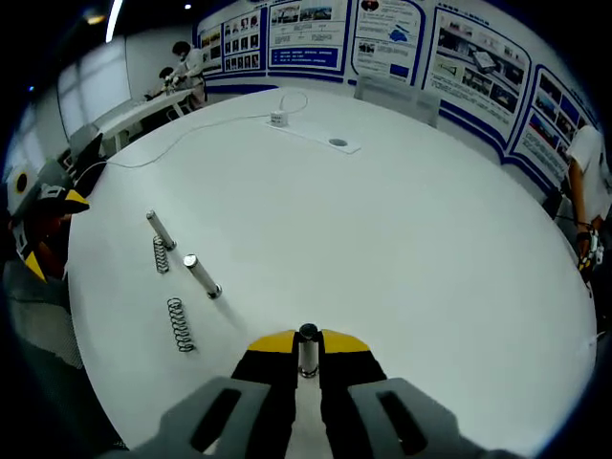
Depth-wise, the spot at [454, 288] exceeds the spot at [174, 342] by 5.2 cm.
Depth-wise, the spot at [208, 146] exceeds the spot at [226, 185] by 9.5 cm.
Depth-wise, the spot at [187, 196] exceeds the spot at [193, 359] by 13.5 cm.
